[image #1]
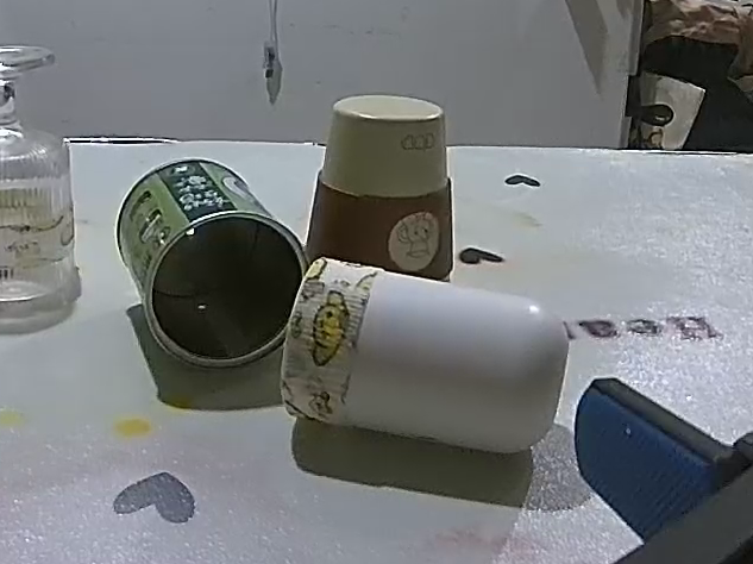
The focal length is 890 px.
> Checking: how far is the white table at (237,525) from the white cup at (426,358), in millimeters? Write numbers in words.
eighty-eight millimetres
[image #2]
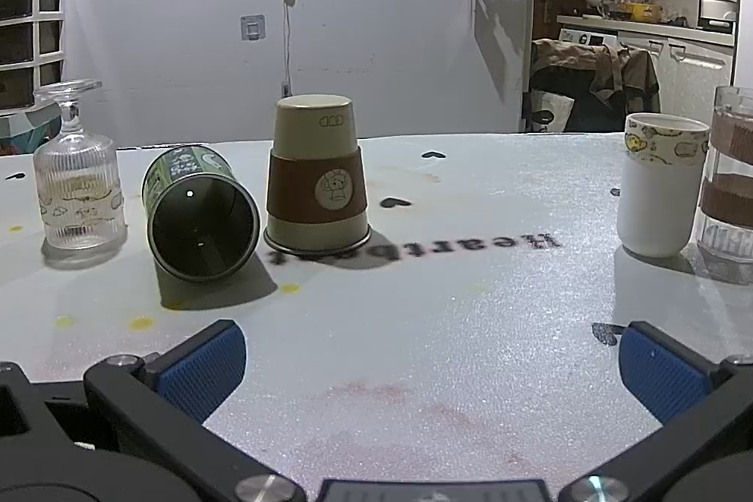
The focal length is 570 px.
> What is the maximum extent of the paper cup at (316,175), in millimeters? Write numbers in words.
one hundred thirteen millimetres
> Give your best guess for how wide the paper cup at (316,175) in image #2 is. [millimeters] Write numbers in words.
sixty-eight millimetres
